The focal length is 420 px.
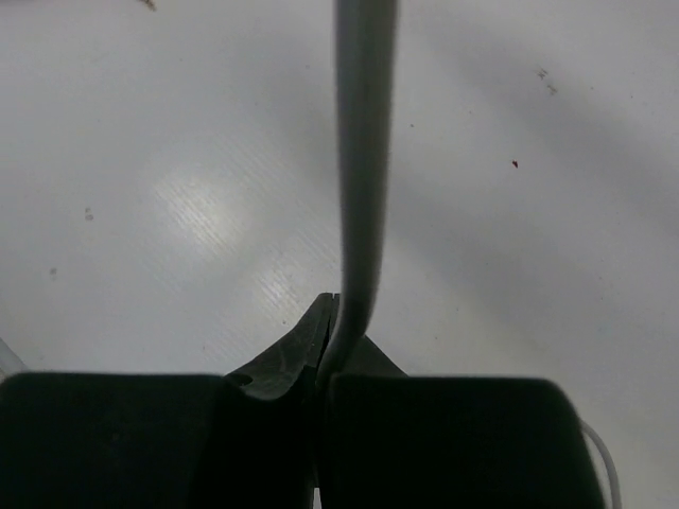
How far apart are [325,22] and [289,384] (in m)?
0.312

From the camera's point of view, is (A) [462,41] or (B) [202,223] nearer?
(B) [202,223]

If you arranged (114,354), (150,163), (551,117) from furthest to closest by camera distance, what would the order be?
(551,117) > (150,163) > (114,354)

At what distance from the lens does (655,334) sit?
0.887ft

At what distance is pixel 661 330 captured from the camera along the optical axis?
0.271m

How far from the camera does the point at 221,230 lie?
0.874 feet

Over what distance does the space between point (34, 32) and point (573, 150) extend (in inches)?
15.59

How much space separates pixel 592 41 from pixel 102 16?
376 millimetres

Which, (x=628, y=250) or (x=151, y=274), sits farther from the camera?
(x=628, y=250)

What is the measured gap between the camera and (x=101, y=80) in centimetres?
28.8

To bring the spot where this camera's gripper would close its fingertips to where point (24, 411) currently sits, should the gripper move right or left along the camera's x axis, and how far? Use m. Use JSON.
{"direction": "left", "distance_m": 0.020}

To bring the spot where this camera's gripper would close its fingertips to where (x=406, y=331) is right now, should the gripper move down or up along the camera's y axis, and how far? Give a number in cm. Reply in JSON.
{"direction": "down", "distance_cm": 3.0}

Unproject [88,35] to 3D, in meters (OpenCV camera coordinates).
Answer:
(-0.187, -0.155, 0.296)

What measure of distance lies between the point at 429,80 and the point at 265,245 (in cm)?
17.2

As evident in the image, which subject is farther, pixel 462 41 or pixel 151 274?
pixel 462 41

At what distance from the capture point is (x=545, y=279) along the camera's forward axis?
27.4 centimetres

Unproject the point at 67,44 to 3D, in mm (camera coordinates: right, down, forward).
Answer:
(-200, -148, 293)

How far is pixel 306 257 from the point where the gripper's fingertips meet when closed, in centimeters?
12.0

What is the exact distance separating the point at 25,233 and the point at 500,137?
322mm

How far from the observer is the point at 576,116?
31.0 cm

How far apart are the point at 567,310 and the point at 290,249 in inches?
7.26

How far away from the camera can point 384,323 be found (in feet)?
0.849

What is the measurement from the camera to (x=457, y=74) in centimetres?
31.2

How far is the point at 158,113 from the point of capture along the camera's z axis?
284 mm

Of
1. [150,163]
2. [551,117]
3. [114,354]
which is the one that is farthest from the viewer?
[551,117]

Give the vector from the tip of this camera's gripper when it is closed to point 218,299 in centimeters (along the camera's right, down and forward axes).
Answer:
(-7.4, 1.0, 10.6)

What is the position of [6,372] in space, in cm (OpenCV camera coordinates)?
(-19.6, 6.9, 23.6)
